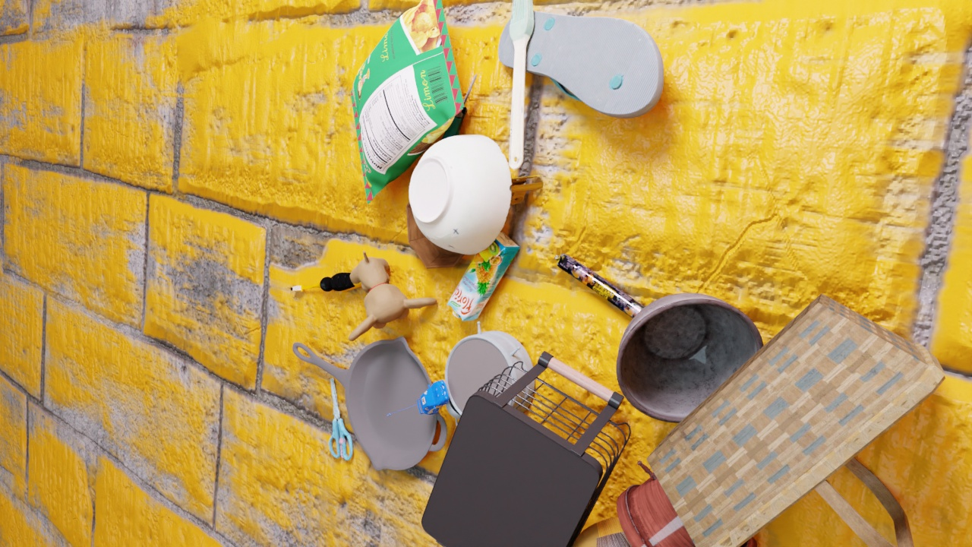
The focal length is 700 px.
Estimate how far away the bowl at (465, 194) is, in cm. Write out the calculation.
Edges: (461, 135), (461, 255)
Real span across the line of sight ≈ 15.0 cm
Apparent span = 255 - 135 = 120 px
Distance = focal length × real span / apparent span = 700 × 15.0 / 120 = 87.5 cm
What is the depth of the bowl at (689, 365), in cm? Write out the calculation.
Edges: (631, 404), (736, 308)
Real span across the line of sight ≈ 14.7 cm
Apparent span = √((736 - 631)² + (404 - 308)²) = 142 px
Distance = focal length × real span / apparent span = 700 × 14.7 / 142 = 72.5 cm
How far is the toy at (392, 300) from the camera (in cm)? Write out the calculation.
Edges: (348, 338), (436, 300)
Real span across the line of sight ≈ 13.9 cm
Apparent span = √((436 - 348)² + (338 - 300)²) = 96 px
Distance = focal length × real span / apparent span = 700 × 13.9 / 96 = 101.4 cm
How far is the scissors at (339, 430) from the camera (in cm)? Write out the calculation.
Edges: (334, 379), (334, 457)
Real span across the line of sight ≈ 13.0 cm
Apparent span = 457 - 379 = 78 px
Distance = focal length × real span / apparent span = 700 × 13.0 / 78 = 116.7 cm
